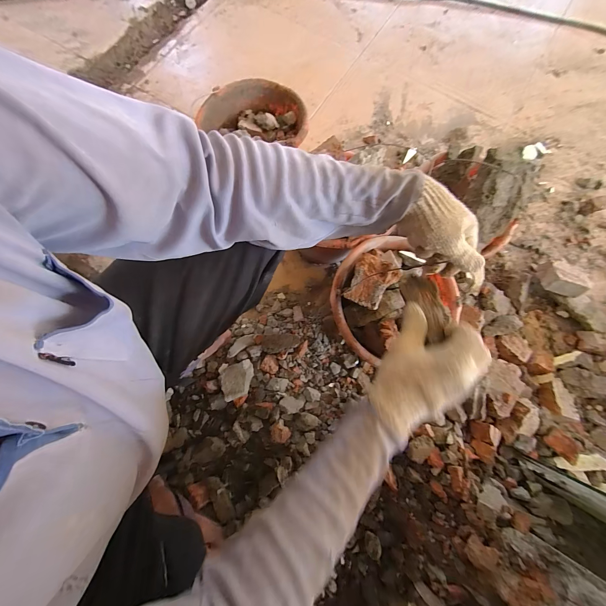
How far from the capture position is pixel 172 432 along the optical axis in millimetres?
572

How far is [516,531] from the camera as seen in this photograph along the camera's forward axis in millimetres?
486

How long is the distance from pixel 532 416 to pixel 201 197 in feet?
2.33

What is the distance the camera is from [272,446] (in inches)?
22.68

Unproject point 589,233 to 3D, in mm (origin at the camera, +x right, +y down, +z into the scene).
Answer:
(760, -184, 737)

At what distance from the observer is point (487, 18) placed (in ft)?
3.03

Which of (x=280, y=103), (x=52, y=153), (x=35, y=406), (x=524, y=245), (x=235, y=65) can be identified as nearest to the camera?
(x=52, y=153)

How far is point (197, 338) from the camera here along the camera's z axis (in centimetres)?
38.6

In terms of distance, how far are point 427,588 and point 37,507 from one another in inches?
25.34

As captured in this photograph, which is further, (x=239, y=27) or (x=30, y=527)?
(x=239, y=27)

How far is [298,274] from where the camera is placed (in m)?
0.69

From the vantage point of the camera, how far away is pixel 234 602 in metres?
0.21

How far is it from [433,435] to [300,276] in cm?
44.2

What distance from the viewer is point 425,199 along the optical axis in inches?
11.41

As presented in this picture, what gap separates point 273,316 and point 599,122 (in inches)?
44.26

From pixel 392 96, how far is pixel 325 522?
104.0 centimetres

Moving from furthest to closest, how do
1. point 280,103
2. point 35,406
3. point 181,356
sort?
point 280,103 → point 181,356 → point 35,406

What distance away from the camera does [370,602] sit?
1.593ft

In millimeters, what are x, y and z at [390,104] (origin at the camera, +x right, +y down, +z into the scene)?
(262, -591, 830)

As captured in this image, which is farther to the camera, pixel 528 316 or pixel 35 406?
pixel 528 316

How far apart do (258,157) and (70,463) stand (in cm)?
28.5

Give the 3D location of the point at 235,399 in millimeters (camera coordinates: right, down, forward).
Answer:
(-144, 207, 597)

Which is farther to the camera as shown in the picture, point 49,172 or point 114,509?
point 114,509
